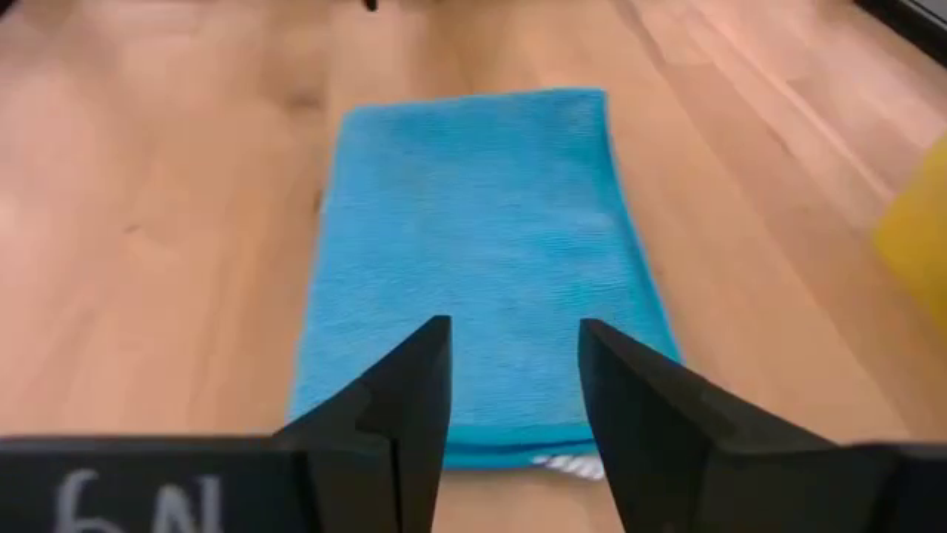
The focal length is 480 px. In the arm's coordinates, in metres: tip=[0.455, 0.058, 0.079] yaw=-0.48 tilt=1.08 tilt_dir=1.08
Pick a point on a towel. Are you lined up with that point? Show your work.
Towel: at (474, 253)
Where the gripper would land, going straight down: (498, 469)
Error right in the image ≈ -0.010 m
Error up in the image ≈ 0.090 m
Image right, in the arm's axes = (cos(yaw), sin(yaw)) = (cos(-0.48), sin(-0.48)) = (0.887, -0.462)
Image up, in the arm's axes = (-sin(yaw), cos(yaw)) = (0.462, 0.887)
Move = error right × image right + error up × image up = -0.010 × (0.887, -0.462) + 0.090 × (0.462, 0.887) = (0.033, 0.084) m
Target = tip + move = (0.455, 0.058) + (0.033, 0.084) = (0.488, 0.142) m
Distance to move = √(0.033² + 0.084²) = 0.090 m
Lined up (within 0.02 m)? 0.090 ≥ 0.02, so no
